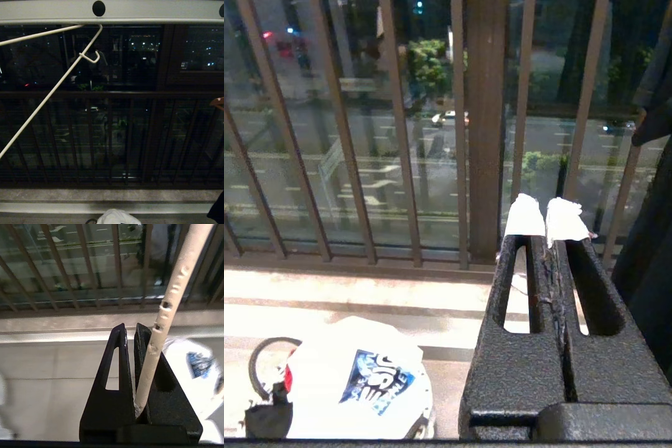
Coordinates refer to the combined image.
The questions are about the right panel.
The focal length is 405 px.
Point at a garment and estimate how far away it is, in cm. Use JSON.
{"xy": [358, 373], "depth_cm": 81.2}
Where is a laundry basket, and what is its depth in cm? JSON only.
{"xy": [329, 382], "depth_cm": 79.2}
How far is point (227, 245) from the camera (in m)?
1.11
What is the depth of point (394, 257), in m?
1.15
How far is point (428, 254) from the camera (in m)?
1.15
